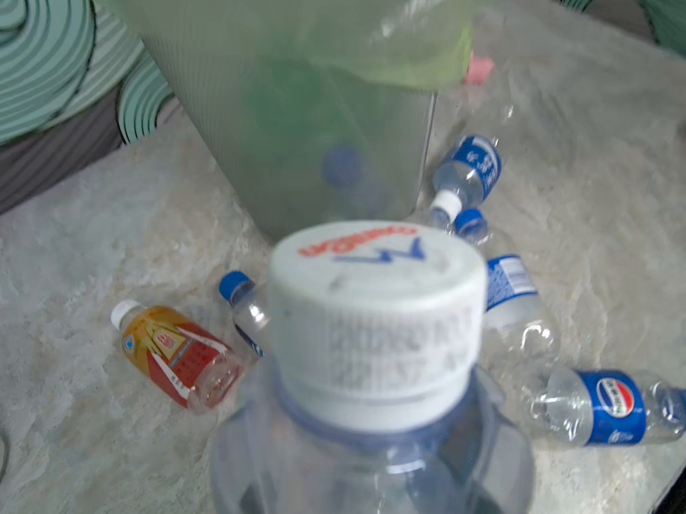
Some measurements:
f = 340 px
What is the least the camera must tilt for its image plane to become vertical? 57°
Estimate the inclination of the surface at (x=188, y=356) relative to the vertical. 87°
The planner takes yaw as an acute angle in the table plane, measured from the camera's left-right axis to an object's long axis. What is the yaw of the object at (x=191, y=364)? 33°
